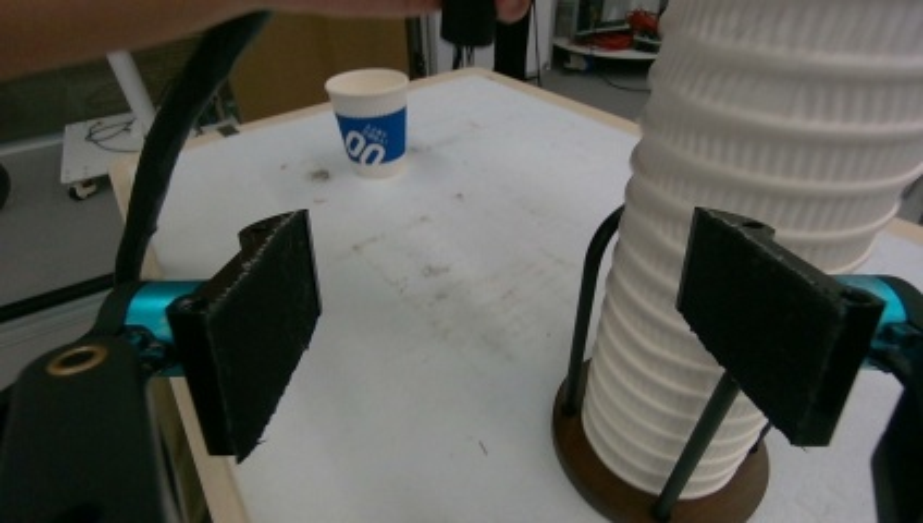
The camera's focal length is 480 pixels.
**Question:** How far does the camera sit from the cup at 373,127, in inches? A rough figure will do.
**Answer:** Roughly 18 in from the viewpoint.

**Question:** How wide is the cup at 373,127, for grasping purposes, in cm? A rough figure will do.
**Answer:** I'd say 7 cm.

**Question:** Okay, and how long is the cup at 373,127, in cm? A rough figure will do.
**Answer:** About 11 cm, I think.

